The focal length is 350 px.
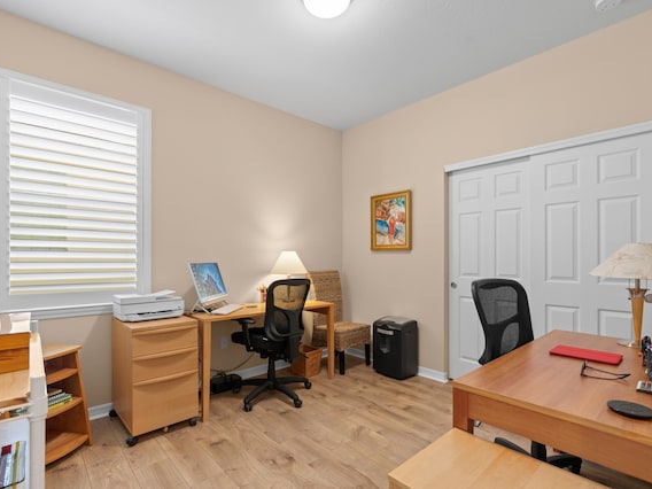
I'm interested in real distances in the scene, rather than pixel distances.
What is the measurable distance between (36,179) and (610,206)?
400 cm

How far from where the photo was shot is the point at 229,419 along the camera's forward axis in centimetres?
262

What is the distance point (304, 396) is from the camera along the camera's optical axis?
9.95ft

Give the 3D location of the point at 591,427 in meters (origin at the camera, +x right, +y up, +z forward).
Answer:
(0.75, -0.52, 1.00)

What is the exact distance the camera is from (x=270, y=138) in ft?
12.3

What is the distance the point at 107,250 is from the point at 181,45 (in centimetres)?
167

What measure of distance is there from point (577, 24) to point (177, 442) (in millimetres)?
3904

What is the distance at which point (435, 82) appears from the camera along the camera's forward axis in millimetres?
3229

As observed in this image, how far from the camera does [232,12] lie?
227 cm

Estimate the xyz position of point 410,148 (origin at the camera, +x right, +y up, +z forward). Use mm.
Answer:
(891, 1015, 3726)

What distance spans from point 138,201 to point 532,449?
310 centimetres

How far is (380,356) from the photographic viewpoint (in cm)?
359

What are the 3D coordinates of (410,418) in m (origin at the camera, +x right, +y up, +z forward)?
(0.63, -1.30, 2.64)

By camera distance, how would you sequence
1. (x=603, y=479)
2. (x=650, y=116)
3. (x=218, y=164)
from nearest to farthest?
(x=603, y=479) < (x=650, y=116) < (x=218, y=164)

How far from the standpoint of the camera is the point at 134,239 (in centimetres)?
284

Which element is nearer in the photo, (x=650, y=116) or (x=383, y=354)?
(x=650, y=116)

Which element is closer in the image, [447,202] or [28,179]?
[28,179]

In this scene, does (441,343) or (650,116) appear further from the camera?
(441,343)

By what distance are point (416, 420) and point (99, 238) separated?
275 centimetres

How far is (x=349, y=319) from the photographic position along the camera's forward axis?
4.32 meters

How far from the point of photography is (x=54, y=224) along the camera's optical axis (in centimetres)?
247

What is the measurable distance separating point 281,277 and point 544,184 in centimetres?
254

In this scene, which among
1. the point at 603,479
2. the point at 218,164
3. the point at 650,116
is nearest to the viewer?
the point at 603,479
